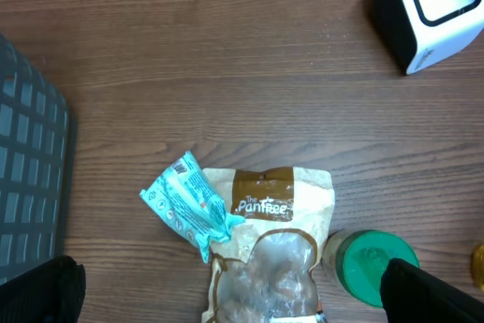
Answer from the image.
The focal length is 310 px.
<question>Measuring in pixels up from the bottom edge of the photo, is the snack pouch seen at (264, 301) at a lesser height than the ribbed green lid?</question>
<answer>yes</answer>
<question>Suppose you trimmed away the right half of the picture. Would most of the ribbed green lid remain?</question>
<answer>no</answer>
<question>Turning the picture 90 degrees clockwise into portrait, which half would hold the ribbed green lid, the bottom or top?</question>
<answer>bottom</answer>
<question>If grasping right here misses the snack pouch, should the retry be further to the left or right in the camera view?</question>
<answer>right</answer>
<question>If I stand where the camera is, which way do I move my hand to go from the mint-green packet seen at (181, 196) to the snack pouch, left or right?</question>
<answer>right</answer>
